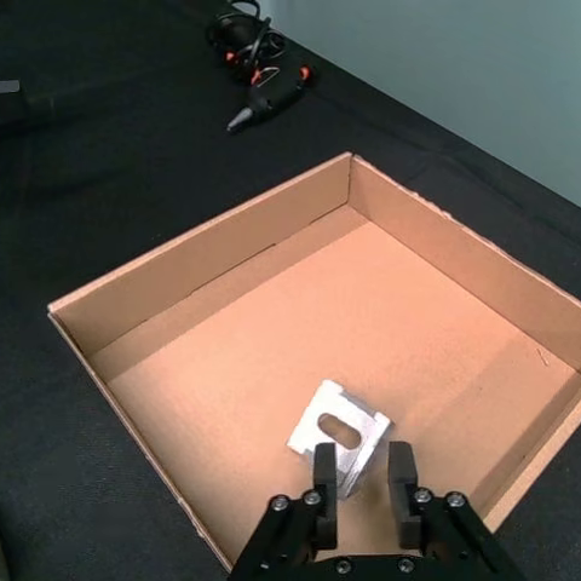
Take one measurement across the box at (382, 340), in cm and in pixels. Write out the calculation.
Physical span ≈ 20.7 cm
Edges: (169, 487), (505, 256)
Span in the image = √((505 − 169)² + (487 − 256)²) = 408 px
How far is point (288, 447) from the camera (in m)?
0.225
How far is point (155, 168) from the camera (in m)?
0.359
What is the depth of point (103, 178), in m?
0.348
